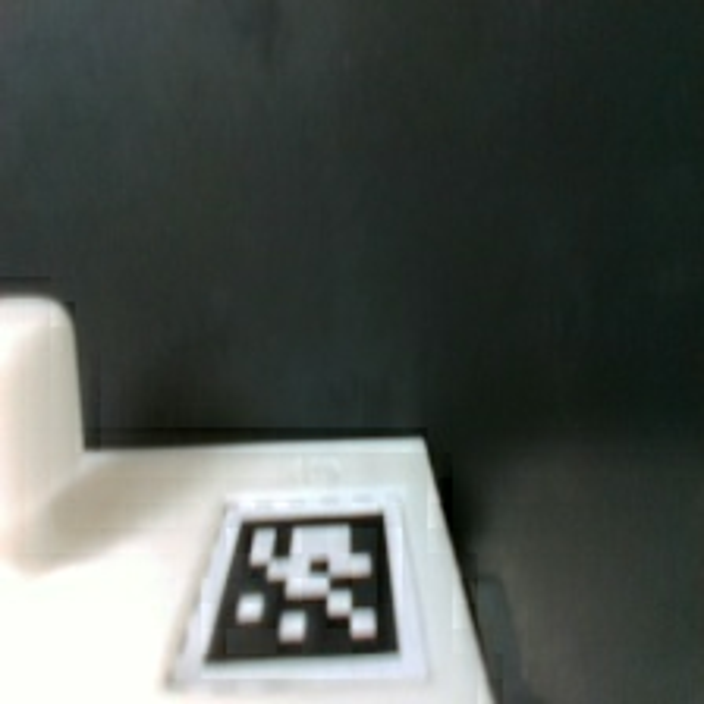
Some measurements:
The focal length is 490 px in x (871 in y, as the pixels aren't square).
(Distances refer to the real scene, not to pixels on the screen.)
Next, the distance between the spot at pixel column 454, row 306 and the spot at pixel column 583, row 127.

2.5 centimetres

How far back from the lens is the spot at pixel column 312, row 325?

8.4 centimetres

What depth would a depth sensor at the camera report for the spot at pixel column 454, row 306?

8.3 centimetres

